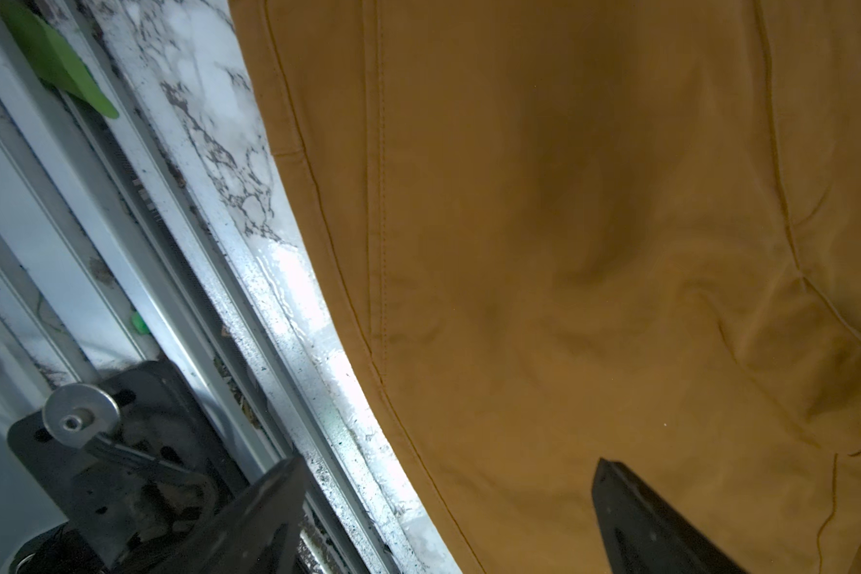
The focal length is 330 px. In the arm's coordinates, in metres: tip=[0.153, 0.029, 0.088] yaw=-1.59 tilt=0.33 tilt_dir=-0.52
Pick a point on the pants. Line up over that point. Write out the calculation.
Pants: at (582, 245)
Spot straight below the gripper: (424, 365)
Offset right in the picture ≈ 0.077 m
Offset up in the picture ≈ 0.056 m
Picture right, in the arm's axes = (cos(yaw), sin(yaw)) = (cos(-1.59), sin(-1.59)) = (-0.019, -1.000)
Picture up, in the arm's axes = (-sin(yaw), cos(yaw)) = (1.000, -0.019)
Move = offset right × picture right + offset up × picture up = 0.077 × (-0.019, -1.000) + 0.056 × (1.000, -0.019) = (0.055, -0.078) m
Target = tip + move = (0.153, 0.029) + (0.055, -0.078) = (0.208, -0.049) m
Distance to move = √(0.055² + (-0.078)²) = 0.095 m
Lined up before the move (within 0.02 m)? 0.095 ≥ 0.02, so no
